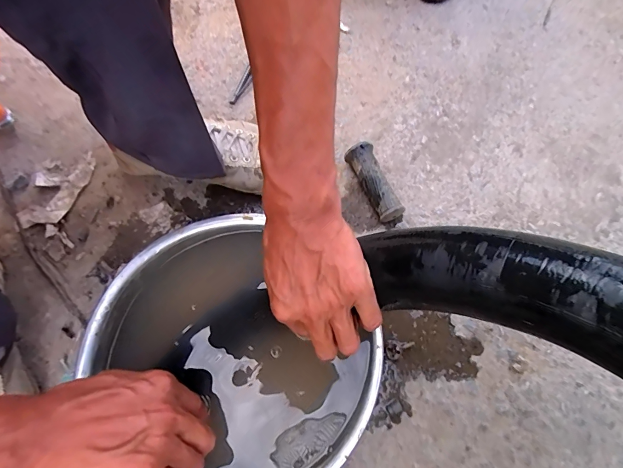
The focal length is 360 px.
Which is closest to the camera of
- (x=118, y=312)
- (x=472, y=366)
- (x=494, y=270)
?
(x=494, y=270)

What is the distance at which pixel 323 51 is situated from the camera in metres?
0.24

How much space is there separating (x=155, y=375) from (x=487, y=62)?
0.66 metres

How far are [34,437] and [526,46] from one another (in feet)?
2.66

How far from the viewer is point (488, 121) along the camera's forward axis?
1.788 feet

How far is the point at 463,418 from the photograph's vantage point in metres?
0.41

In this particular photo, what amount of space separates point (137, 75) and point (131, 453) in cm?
26.6

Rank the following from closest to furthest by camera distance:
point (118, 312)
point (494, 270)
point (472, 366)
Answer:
point (494, 270), point (118, 312), point (472, 366)

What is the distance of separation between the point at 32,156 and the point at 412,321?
582mm

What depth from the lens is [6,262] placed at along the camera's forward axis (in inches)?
19.35

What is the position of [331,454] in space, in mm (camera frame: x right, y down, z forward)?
(20, 200, 330)

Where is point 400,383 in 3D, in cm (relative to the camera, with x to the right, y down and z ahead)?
(10.6, 17.4, 41.8)

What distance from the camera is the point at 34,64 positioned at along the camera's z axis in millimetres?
599

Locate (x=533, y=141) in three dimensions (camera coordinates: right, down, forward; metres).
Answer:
(0.352, -0.146, 0.536)

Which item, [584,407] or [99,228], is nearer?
[584,407]

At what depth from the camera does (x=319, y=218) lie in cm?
29.0

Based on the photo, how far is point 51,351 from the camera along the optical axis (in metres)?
0.45

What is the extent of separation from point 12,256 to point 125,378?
0.33 metres

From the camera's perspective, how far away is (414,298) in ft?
0.94

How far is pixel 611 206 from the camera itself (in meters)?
0.48

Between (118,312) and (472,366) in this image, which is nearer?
(118,312)

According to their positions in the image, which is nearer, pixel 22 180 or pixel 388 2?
pixel 22 180

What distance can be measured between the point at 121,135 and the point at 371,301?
28.7cm
